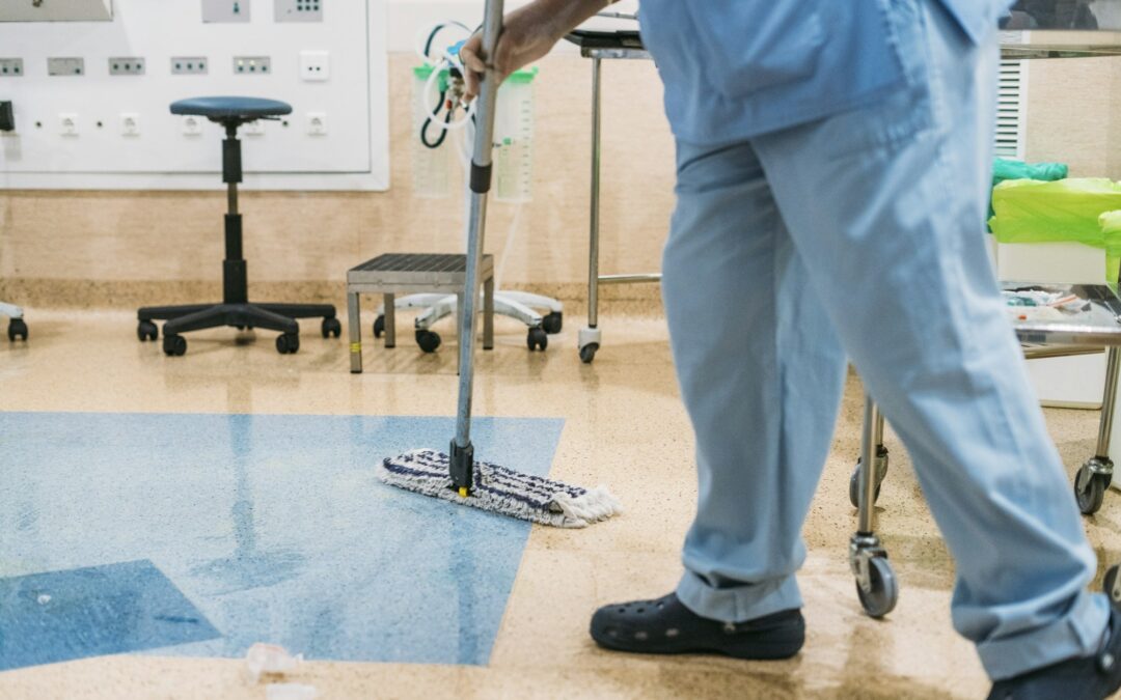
[request] What is the direct line distance between the stool base with casters at (234, 254) and the mop head at (501, 490)?
[reply] Roughly 1.98 m in a straight line.
[request] which is nearer, the metal cart at (594, 279) or the mop head
[reply] The mop head is closer to the camera.
[request] distance from camera to point (1045, 530)?
[reply] 2.21 m or so.
[request] Is the stool base with casters at (234, 254) less than 2 m away from where the picture was taken? Answer yes or no.
[reply] No
